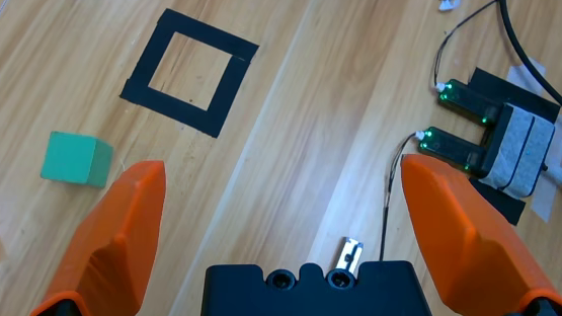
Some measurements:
Planning a pinch grasp: is the green cube at (76, 158) narrower than the 0.03 meters finger gap? -> No
